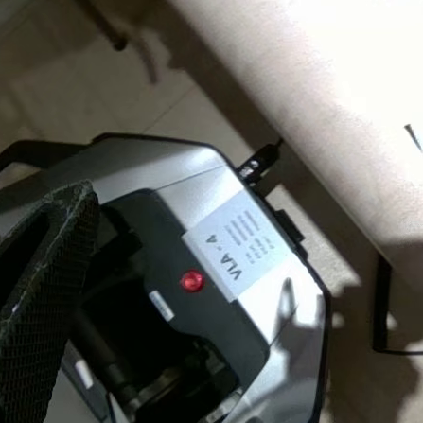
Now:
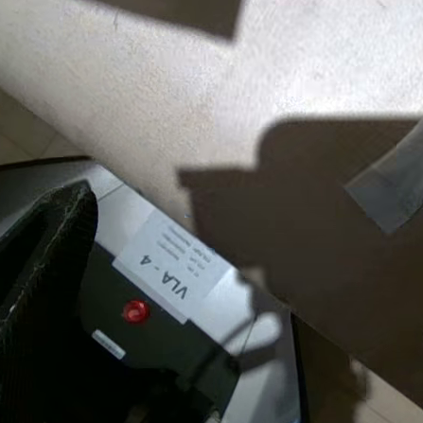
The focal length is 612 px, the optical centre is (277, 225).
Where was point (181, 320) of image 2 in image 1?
[229, 298]
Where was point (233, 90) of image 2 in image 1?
[354, 52]
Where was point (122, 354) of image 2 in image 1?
[171, 316]
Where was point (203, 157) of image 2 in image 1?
[326, 89]
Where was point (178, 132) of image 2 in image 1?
[314, 71]
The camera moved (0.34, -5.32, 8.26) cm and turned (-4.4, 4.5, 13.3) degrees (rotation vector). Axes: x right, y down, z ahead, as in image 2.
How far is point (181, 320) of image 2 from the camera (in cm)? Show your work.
Same point in image 1: (229, 298)
Lens distortion: small
Corrected for the turn = (229, 298) rotated by (4.4, -4.5, -13.3) degrees = (194, 266)
Disparity in y = 266 - 320 = -54 px
Pixels from centre = 266 - 225 = 41 px
Depth = (focal length * move down - pixels from centre * move ahead) / disparity = (612 * (-5.32) - 41 * 8.26) / (-54) = (-3255.84 - 338.66) / (-54) = -3594.5 / (-54) = 66.6 cm
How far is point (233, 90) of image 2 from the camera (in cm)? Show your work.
Same point in image 1: (354, 52)
Lens distortion: small
Corrected for the turn = (354, 52) rotated by (4.4, -4.5, -13.3) degrees = (259, -7)
Disparity in y = -7 - 90 = -97 px
Pixels from centre = -7 - 225 = -232 px
Depth = (focal length * move down - pixels from centre * move ahead) / disparity = (612 * (-5.32) - (-232) * 8.26) / (-97) = (-3255.84 - (-1916.32)) / (-97) = -1339.52 / (-97) = 13.8 cm
